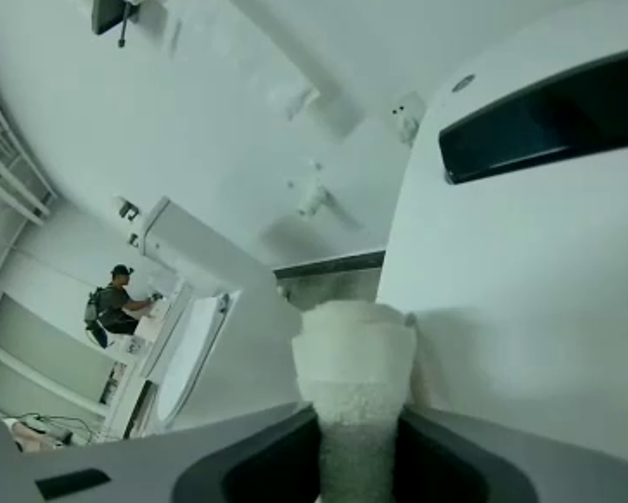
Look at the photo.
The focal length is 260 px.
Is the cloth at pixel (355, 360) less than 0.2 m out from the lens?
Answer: Yes.
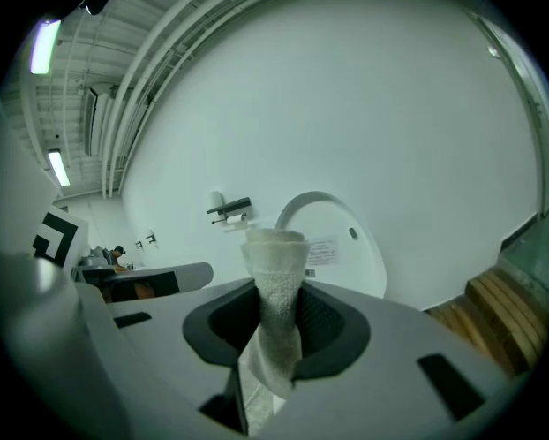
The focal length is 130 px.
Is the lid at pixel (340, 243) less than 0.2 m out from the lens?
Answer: No.
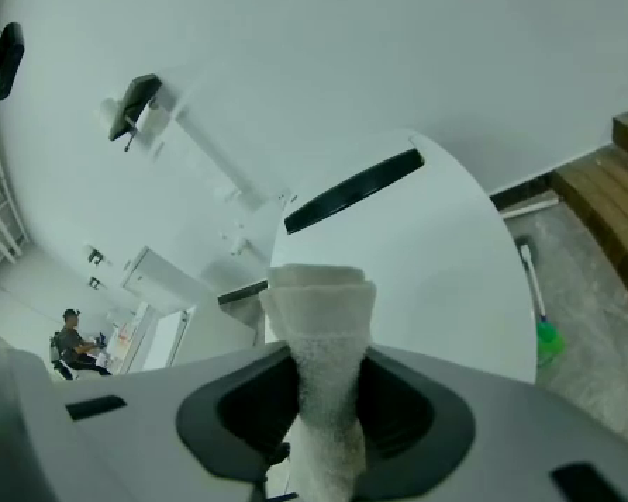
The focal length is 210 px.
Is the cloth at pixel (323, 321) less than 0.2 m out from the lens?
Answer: Yes.
